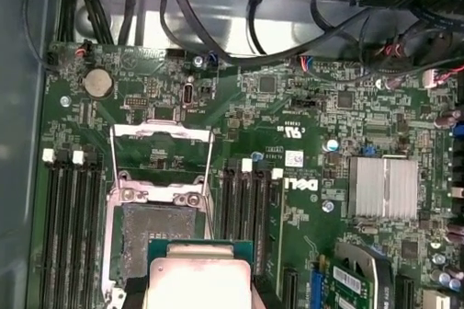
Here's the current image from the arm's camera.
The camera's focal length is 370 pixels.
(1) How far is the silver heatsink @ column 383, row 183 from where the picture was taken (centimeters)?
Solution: 25.1 centimeters.
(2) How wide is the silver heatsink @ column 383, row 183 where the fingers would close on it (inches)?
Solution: 1.8 inches.
